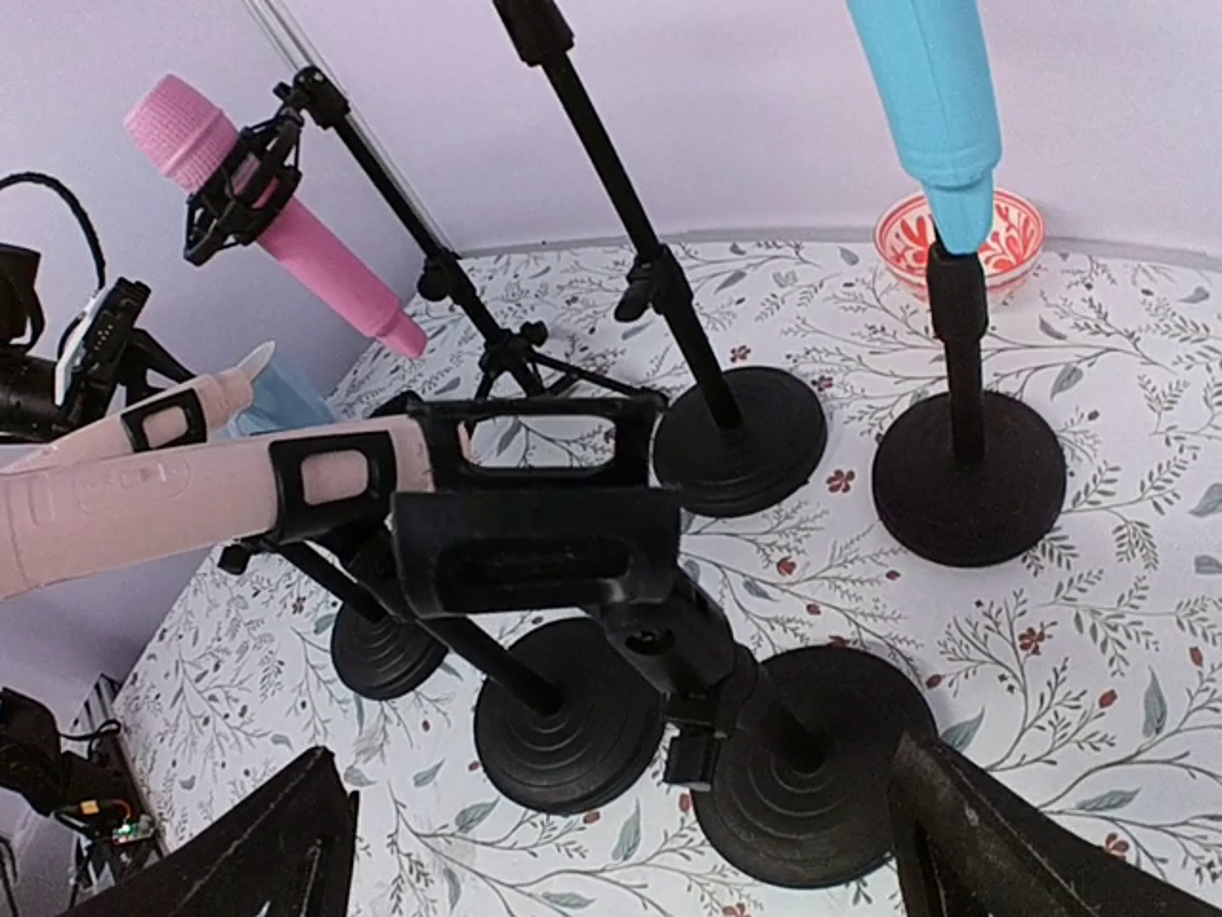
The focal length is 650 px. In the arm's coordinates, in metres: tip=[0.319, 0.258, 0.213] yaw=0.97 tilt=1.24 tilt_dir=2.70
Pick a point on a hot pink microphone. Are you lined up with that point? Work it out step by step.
Hot pink microphone: at (287, 209)
Going straight down, the gripper lands at: (822, 877)
Offset right in the picture ~ -0.163 m
Offset up in the picture ~ 0.276 m
Picture right, in the arm's axes = (cos(yaw), sin(yaw)) = (cos(0.97), sin(0.97)) = (0.565, 0.825)
Picture up, in the arm's axes = (-sin(yaw), cos(yaw)) = (-0.825, 0.565)
Move = offset right * picture right + offset up * picture up = -0.163 * (0.565, 0.825) + 0.276 * (-0.825, 0.565) = (-0.320, 0.021) m
New position = tip + move = (0.319, 0.258) + (-0.320, 0.021) = (-0.001, 0.279) m
Length of the move = sqrt((-0.320)**2 + 0.021**2) = 0.321 m
Lined up (within 0.02 m)? 0.321 >= 0.02, so no
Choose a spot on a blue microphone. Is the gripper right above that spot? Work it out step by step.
Blue microphone: at (927, 98)
Going straight down, the gripper lands at: (822, 877)
Offset right in the picture ~ 0.101 m
Offset up in the picture ~ 0.127 m
Picture right, in the arm's axes = (cos(yaw), sin(yaw)) = (cos(0.97), sin(0.97)) = (0.565, 0.825)
Picture up, in the arm's axes = (-sin(yaw), cos(yaw)) = (-0.825, 0.565)
Move = offset right * picture right + offset up * picture up = 0.101 * (0.565, 0.825) + 0.127 * (-0.825, 0.565) = (-0.048, 0.155) m
New position = tip + move = (0.319, 0.258) + (-0.048, 0.155) = (0.271, 0.413) m
Length of the move = sqrt((-0.048)**2 + 0.155**2) = 0.162 m
Lined up (within 0.02 m)? 0.162 >= 0.02, so no
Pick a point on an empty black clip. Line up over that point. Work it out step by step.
Empty black clip: at (533, 545)
Going straight down, the gripper lands at: (822, 877)
Offset right in the picture ~ -0.003 m
Offset up in the picture ~ 0.032 m
Picture right, in the arm's axes = (cos(yaw), sin(yaw)) = (cos(0.97), sin(0.97)) = (0.565, 0.825)
Picture up, in the arm's axes = (-sin(yaw), cos(yaw)) = (-0.825, 0.565)
Move = offset right * picture right + offset up * picture up = -0.003 * (0.565, 0.825) + 0.032 * (-0.825, 0.565) = (-0.028, 0.016) m
New position = tip + move = (0.319, 0.258) + (-0.028, 0.016) = (0.291, 0.274) m
Length of the move = sqrt((-0.028)**2 + 0.016**2) = 0.032 m
Lined up already (within 0.02 m)? 0.032 >= 0.02, so no
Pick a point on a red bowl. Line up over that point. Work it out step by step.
Red bowl: at (1018, 230)
Going straight down, the gripper lands at: (822, 877)
Offset right in the picture ~ 0.224 m
Offset up in the picture ~ 0.328 m
Picture right, in the arm's axes = (cos(yaw), sin(yaw)) = (cos(0.97), sin(0.97)) = (0.565, 0.825)
Picture up, in the arm's axes = (-sin(yaw), cos(yaw)) = (-0.825, 0.565)
Move = offset right * picture right + offset up * picture up = 0.224 * (0.565, 0.825) + 0.328 * (-0.825, 0.565) = (-0.144, 0.370) m
New position = tip + move = (0.319, 0.258) + (-0.144, 0.370) = (0.175, 0.628) m
Length of the move = sqrt((-0.144)**2 + 0.370**2) = 0.397 m
Lined up already (within 0.02 m)? 0.397 >= 0.02, so no
